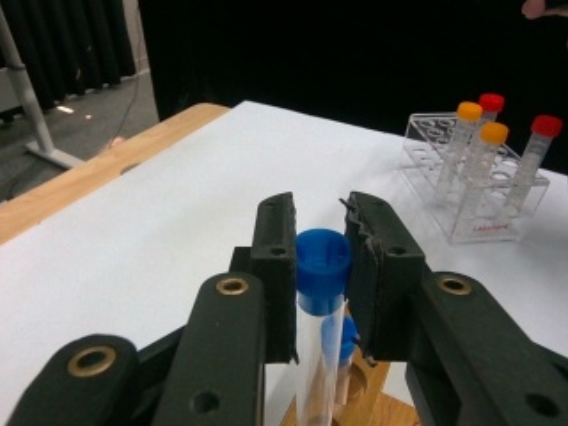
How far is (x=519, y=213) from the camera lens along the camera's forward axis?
1.256ft

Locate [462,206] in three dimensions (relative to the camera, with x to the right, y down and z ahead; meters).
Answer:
(0.171, -0.006, 0.368)

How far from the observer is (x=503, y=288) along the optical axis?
34.5cm

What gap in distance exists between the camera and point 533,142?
34.2 centimetres

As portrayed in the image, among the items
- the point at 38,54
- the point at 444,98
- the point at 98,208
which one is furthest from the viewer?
the point at 38,54

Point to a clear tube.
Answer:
(320, 267)

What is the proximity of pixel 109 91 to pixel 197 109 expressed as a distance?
2027 millimetres

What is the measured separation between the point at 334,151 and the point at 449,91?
688 millimetres

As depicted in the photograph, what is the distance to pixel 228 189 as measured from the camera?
0.461 m

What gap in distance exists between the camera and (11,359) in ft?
0.904

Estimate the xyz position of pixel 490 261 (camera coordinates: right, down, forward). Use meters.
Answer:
(0.201, 0.047, 0.373)

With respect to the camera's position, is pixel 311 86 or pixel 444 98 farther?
pixel 311 86

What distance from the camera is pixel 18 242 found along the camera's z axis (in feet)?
1.227

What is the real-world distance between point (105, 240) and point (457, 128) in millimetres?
364

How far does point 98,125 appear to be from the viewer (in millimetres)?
2019

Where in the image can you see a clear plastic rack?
(478, 208)

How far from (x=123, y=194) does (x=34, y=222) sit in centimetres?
10.0

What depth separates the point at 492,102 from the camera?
0.364 meters

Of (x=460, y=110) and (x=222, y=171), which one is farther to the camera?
(x=222, y=171)
